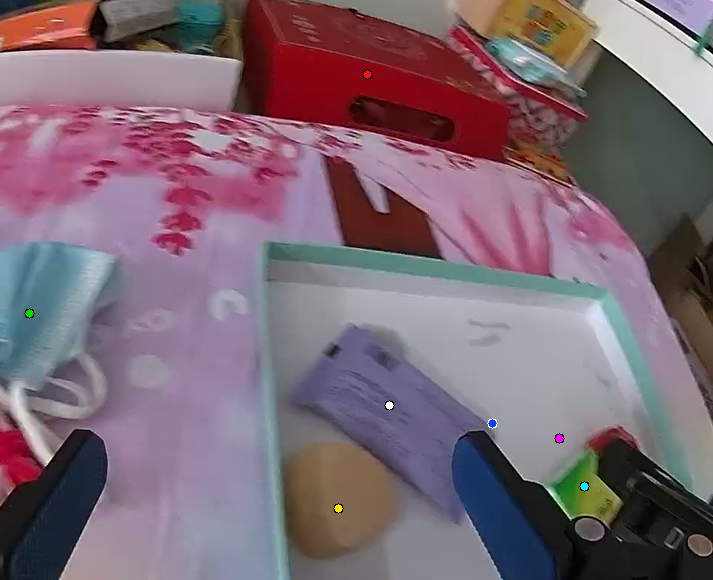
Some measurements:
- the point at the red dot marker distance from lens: 0.464 m
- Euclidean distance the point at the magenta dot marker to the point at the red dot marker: 0.404 m
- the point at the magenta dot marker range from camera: 0.262 m
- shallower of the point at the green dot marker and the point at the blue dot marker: The point at the green dot marker
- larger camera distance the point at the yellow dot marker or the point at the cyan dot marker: The point at the cyan dot marker
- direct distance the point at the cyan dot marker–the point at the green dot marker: 0.291 m
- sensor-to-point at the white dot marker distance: 0.209 m
